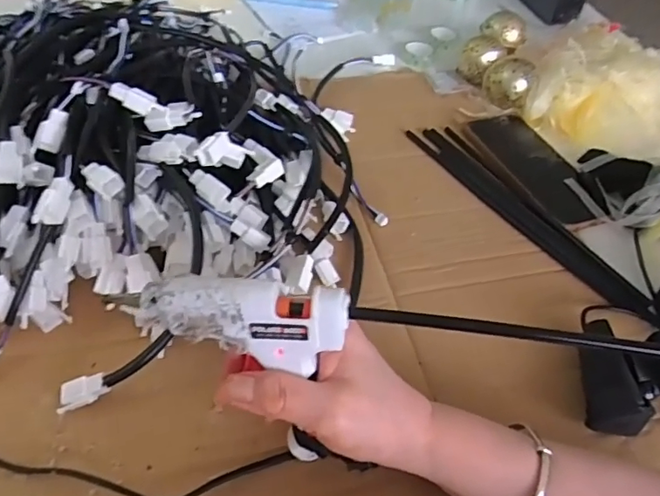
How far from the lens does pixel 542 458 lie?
11.30 inches

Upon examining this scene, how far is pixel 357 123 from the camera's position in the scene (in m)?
0.587

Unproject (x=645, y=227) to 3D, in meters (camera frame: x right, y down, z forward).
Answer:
(0.283, -0.018, 0.485)

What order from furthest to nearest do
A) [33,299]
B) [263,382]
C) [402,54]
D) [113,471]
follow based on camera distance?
1. [402,54]
2. [33,299]
3. [113,471]
4. [263,382]

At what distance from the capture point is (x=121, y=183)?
1.236 ft

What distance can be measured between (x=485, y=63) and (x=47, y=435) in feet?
1.907

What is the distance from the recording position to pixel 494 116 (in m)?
0.623

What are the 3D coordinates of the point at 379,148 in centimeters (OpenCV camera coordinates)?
(5.1, -10.4, 56.2)

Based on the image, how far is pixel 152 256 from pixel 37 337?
99mm

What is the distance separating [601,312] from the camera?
1.361 feet

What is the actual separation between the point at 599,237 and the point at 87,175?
44.9cm

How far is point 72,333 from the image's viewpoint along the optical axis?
0.393m

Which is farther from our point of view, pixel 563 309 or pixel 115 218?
pixel 563 309

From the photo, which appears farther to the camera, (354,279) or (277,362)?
(354,279)

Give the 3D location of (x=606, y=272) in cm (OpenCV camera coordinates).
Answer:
(23.3, 2.0, 45.5)

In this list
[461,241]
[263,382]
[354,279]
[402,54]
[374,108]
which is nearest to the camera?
[263,382]

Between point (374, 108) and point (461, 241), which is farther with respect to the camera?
point (374, 108)

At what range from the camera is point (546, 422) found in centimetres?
35.6

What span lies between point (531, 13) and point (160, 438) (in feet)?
2.690

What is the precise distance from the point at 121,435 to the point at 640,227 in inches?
17.88

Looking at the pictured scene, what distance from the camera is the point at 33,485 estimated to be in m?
0.322

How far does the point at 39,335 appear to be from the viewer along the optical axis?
0.391 metres

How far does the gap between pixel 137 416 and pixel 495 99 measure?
1.658 ft
